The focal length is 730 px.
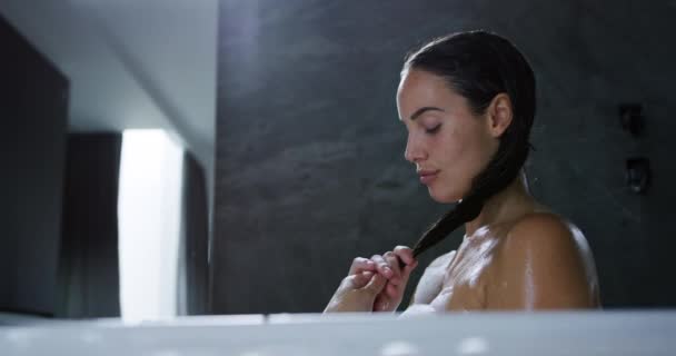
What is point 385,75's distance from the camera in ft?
6.55

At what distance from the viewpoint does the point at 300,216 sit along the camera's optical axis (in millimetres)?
1973

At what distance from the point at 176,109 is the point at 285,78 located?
35 centimetres

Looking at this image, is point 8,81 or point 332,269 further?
point 8,81

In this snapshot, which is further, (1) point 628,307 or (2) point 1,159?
(2) point 1,159

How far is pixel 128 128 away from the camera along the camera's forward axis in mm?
2205

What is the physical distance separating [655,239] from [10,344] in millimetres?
1857

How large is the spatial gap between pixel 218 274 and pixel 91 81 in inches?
31.1

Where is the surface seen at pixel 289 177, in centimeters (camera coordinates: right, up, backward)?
(-13, 0, -199)

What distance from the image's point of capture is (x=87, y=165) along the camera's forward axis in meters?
2.19

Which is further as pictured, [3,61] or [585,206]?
[3,61]

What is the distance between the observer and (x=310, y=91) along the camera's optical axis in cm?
203

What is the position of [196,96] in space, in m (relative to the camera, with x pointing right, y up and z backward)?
(-0.41, 0.24, -2.12)

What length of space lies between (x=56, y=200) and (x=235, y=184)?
0.59 meters

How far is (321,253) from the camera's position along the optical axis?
1.93 m

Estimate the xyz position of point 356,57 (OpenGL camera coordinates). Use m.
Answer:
(0.05, 0.34, -2.02)

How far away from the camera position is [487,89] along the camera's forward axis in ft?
3.40

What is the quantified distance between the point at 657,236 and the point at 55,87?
5.86ft

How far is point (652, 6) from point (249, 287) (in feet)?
4.32

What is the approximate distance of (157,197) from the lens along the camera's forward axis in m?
2.14

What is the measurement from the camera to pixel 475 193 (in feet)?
3.46
